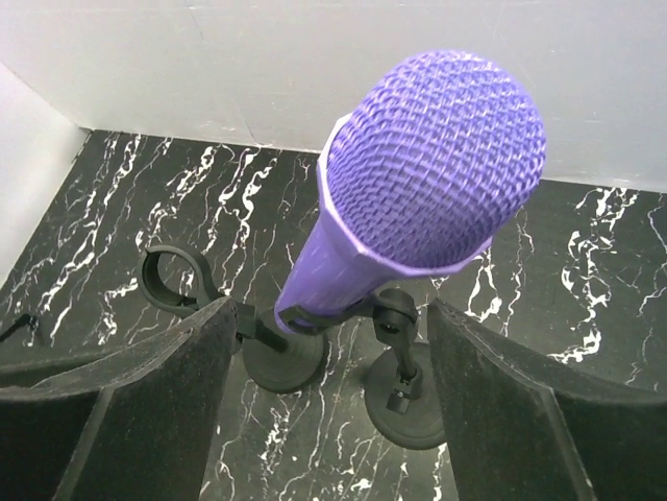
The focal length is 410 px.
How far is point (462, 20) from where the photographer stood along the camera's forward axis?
38.4 centimetres

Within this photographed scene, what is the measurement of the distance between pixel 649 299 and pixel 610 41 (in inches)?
10.94

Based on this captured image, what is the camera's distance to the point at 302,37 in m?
0.453

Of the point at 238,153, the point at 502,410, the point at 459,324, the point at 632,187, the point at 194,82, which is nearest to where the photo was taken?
the point at 502,410

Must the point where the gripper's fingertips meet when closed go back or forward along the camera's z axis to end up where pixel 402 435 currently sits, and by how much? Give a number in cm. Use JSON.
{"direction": "forward", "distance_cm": 28.6}

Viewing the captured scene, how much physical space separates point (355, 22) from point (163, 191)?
419mm

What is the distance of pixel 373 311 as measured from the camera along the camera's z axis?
20.9 centimetres

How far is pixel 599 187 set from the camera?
0.516 metres

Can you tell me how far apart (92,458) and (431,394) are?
0.427m

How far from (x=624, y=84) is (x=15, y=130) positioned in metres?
0.888

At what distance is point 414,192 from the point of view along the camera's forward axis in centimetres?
8.2

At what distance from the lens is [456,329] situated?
11.4cm

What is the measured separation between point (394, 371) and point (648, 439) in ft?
1.408

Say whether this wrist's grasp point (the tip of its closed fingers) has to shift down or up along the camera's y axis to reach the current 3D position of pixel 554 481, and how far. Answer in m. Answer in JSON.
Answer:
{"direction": "down", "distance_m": 0.017}

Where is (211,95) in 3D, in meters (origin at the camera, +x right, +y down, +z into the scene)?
(-0.179, -0.231, 0.591)

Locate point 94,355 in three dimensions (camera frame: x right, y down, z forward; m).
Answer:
(-0.121, 0.051, 0.204)

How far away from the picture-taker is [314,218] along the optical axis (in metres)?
0.588

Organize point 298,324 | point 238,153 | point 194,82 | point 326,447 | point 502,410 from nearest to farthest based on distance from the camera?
1. point 502,410
2. point 298,324
3. point 326,447
4. point 194,82
5. point 238,153

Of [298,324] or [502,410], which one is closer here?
[502,410]

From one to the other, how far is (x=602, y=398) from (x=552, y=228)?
0.508 metres

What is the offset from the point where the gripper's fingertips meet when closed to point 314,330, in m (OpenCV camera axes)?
(-0.009, 0.022, 0.075)

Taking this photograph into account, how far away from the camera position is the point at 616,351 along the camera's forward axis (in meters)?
0.439

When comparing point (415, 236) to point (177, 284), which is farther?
point (177, 284)

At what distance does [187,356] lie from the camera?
102mm

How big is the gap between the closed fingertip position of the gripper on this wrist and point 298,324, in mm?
75

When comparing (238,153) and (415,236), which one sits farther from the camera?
(238,153)

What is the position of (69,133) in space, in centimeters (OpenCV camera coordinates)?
(-51.4, -23.6, 78.5)
